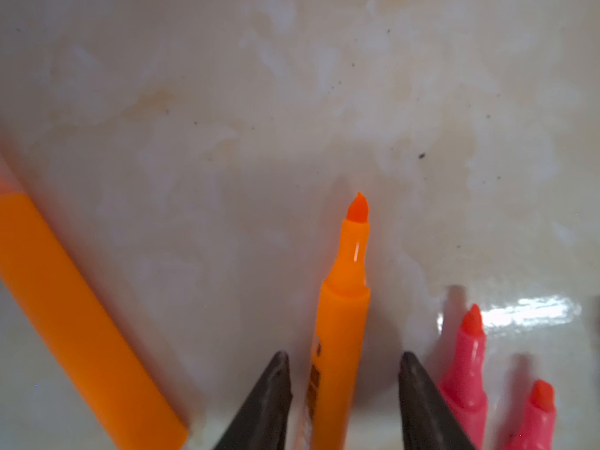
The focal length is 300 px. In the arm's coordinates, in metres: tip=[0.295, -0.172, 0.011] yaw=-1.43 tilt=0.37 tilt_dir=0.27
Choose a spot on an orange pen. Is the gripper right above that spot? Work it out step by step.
Orange pen: at (346, 294)
Where the gripper would land: (340, 371)
Offset right in the image ≈ 0.002 m
Offset up in the image ≈ 0.027 m
Image right, in the arm's axes = (cos(yaw), sin(yaw)) = (cos(-1.43), sin(-1.43)) = (0.140, -0.990)
Image up, in the arm's axes = (-sin(yaw), cos(yaw)) = (0.990, 0.140)
Move = offset right × image right + offset up × image up = 0.002 × (0.140, -0.990) + 0.027 × (0.990, 0.140) = (0.027, 0.002) m
Goal = tip + move = (0.295, -0.172) + (0.027, 0.002) = (0.322, -0.170) m
Length of the move = √(0.027² + 0.002²) = 0.027 m
Lined up (within 0.02 m)? 0.027 ≥ 0.02, so no
